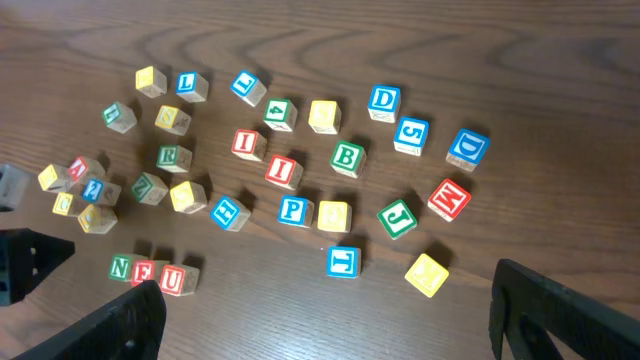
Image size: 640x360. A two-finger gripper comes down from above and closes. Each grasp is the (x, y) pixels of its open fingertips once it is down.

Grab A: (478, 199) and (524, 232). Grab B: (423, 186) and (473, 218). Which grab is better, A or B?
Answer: B

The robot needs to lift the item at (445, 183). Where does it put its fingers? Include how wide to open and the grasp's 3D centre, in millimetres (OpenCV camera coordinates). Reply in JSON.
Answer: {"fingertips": [[426, 188], [468, 218]], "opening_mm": 51, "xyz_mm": [135, 25, 337]}

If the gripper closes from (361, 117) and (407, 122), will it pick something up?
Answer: No

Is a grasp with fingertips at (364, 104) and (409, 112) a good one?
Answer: Yes

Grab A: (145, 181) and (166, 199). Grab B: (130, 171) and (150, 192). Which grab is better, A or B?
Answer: A

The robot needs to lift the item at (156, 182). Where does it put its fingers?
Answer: [[148, 169], [170, 203]]

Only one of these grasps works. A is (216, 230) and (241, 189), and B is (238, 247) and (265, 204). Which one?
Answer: A

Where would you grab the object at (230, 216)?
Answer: [[214, 196], [252, 240]]

